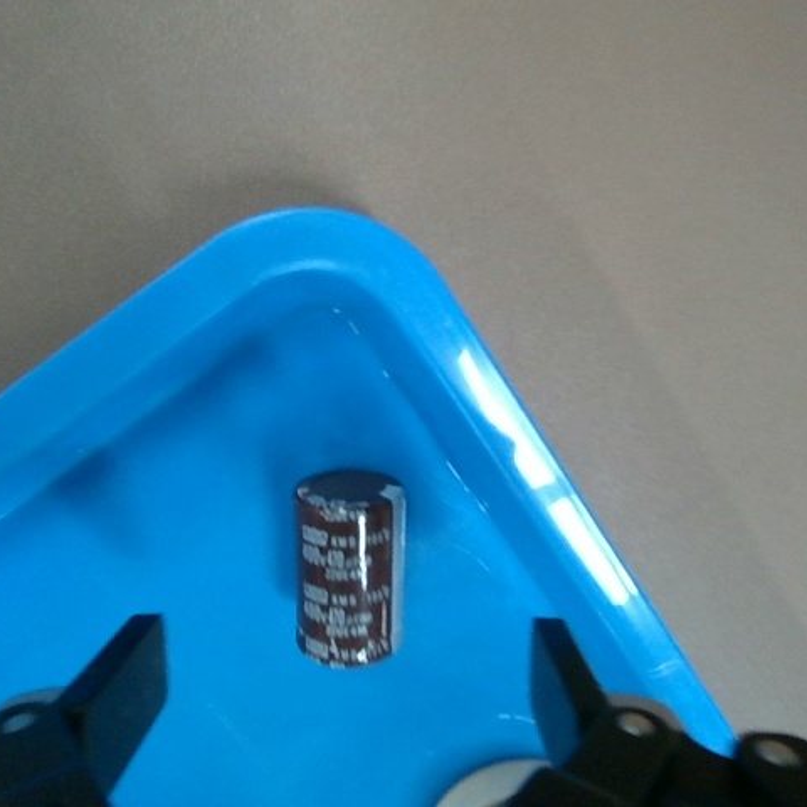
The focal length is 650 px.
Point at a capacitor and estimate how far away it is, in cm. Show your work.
Location: (347, 567)
Endpoints: (351, 469), (351, 666)
Span in pixels = 666 - 469 = 197 px
Actual span ≈ 5.2 cm
Depth = focal length × actual span / span in pixels = 650 × 5.2 / 197 = 17.2 cm
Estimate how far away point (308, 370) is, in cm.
17.6
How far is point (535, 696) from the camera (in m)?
0.147
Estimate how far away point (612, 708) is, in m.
0.114
